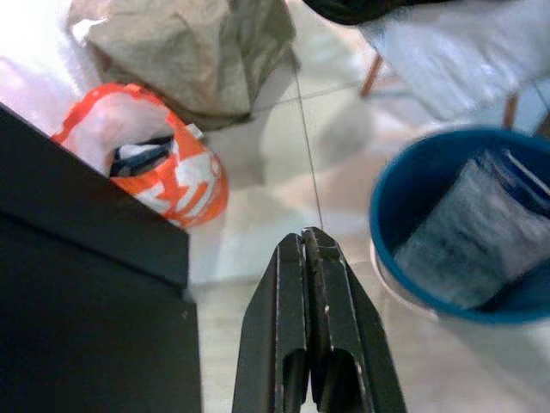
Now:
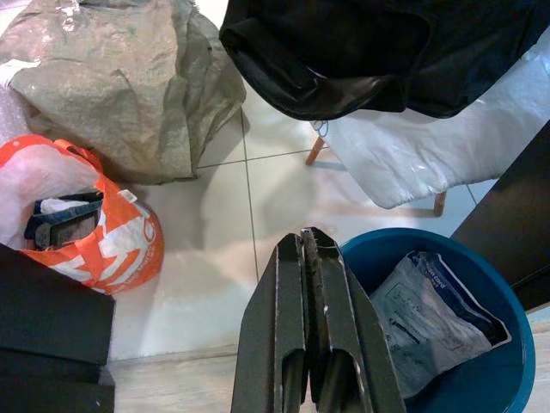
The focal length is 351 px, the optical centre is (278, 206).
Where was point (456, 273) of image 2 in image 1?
[527, 169]
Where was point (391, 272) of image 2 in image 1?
[455, 180]
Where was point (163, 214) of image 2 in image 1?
[225, 157]
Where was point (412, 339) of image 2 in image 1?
[478, 248]
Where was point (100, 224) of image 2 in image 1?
[173, 152]
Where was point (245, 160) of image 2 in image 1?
[299, 97]
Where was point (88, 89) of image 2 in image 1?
[152, 34]
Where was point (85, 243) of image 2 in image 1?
[163, 168]
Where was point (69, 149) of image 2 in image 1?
[140, 91]
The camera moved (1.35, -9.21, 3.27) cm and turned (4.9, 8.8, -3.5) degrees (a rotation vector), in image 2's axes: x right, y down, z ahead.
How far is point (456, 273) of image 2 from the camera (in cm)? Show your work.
Match in image 1: (527, 169)
Lens distortion: small
With the camera's turn undone = (527, 169) rotated by (-4.9, -8.8, 3.5) degrees = (453, 213)
Disparity in y = 213 - 273 = -60 px
Pixels from centre = 213 - 206 = 7 px
Depth = (focal length * move down - pixels from centre * move ahead) / disparity = (351 * (-9.21) - 7 * 3.27) / (-60) = (-3232.71 - 22.89) / (-60) = -3255.6 / (-60) = 54.3 cm
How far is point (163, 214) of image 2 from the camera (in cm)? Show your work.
Match in image 1: (225, 157)
Lens distortion: small
With the camera's turn undone = (225, 157) rotated by (-4.9, -8.8, 3.5) degrees = (171, 181)
Disparity in y = 181 - 214 = -33 px
Pixels from centre = 181 - 206 = -25 px
Depth = (focal length * move down - pixels from centre * move ahead) / disparity = (351 * (-9.21) - (-25) * 3.27) / (-33) = (-3232.71 - (-81.75)) / (-33) = -3150.96 / (-33) = 95.5 cm
